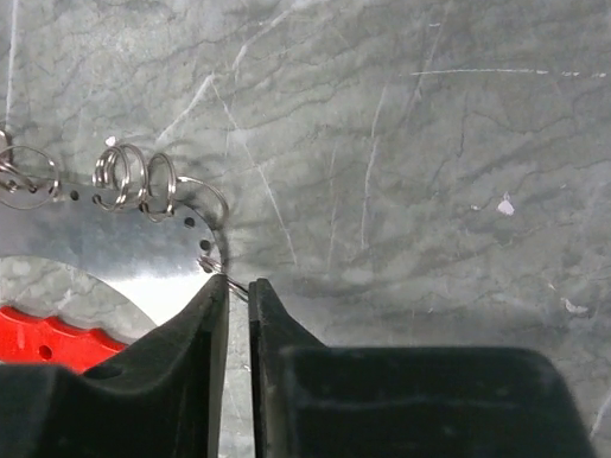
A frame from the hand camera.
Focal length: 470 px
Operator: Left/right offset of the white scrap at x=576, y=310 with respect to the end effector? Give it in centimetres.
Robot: Estimate: 9.6 cm to the right.
